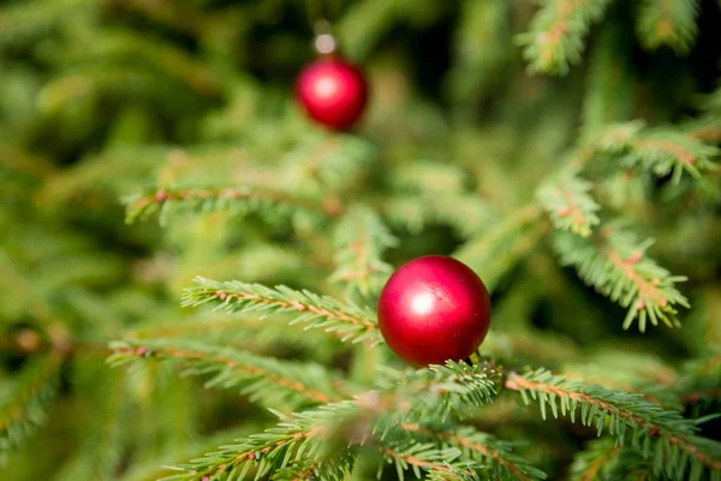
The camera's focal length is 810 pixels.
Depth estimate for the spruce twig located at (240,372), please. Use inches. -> 12.0 inches
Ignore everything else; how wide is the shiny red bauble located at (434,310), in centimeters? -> 3.8 centimeters
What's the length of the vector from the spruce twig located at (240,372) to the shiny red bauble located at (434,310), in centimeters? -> 8.3 centimeters
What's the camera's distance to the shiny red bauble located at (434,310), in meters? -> 0.270 meters
